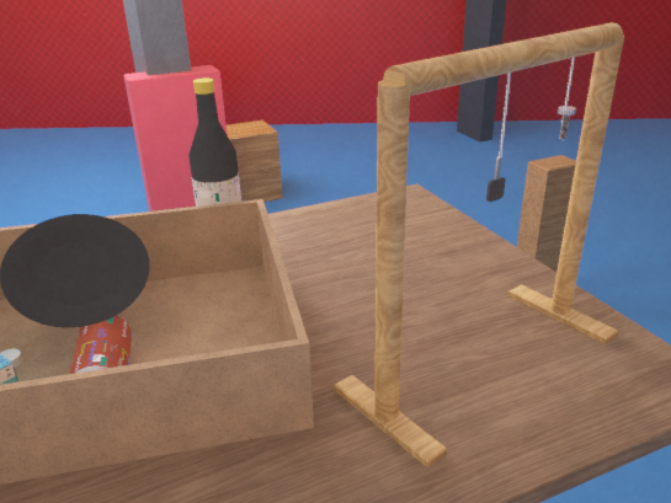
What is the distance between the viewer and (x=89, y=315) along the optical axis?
78.5cm

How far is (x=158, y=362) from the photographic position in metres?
0.622

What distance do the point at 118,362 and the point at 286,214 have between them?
56.1 cm

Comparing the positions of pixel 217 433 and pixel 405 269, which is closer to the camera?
pixel 217 433

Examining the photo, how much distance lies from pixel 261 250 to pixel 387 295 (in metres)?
0.446

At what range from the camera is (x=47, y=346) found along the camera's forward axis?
2.781 feet

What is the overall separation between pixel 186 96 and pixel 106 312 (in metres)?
1.705

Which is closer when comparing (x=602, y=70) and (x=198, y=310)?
(x=602, y=70)

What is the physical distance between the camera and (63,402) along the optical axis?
610 mm

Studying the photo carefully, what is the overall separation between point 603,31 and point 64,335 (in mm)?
792

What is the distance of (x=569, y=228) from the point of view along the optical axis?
0.814m

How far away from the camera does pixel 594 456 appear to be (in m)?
0.653

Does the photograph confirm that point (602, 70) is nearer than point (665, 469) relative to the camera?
Yes

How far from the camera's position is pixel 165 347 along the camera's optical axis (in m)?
0.839

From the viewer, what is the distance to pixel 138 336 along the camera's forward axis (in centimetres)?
86.3

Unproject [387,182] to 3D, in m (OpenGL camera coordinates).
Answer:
(0.047, 0.062, -0.556)

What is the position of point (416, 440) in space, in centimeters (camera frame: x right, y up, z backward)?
(8.8, -20.6, -66.3)

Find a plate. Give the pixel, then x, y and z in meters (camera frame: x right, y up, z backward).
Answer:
[74,271], at (-0.352, -0.027, -0.828)
